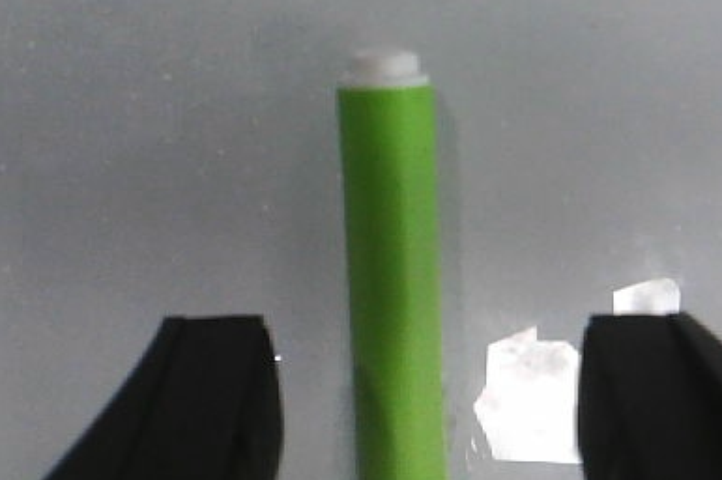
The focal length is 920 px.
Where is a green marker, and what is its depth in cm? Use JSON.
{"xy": [384, 96], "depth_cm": 15.2}
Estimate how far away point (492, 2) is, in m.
0.16
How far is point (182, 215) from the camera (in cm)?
16.6
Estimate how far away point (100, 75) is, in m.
0.16
